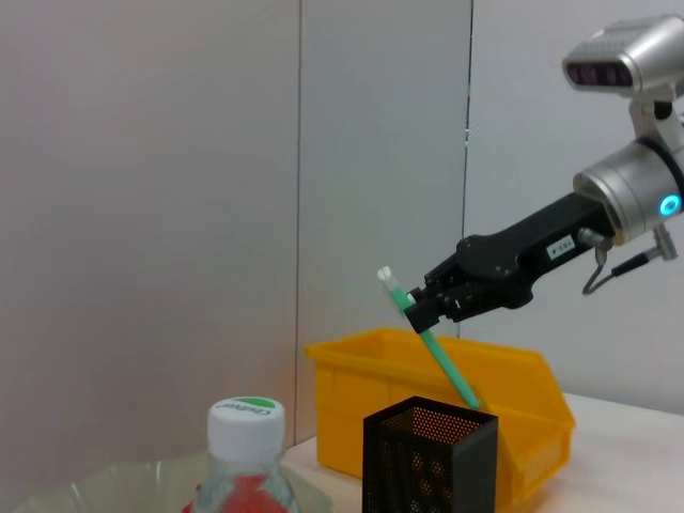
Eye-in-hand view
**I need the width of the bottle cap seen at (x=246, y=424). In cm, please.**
roughly 3.0 cm

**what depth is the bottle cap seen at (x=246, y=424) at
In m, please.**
roughly 0.252 m

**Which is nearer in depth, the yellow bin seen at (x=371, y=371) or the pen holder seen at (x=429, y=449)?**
the pen holder

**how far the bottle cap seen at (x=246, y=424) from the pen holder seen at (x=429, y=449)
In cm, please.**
roughly 20.9 cm

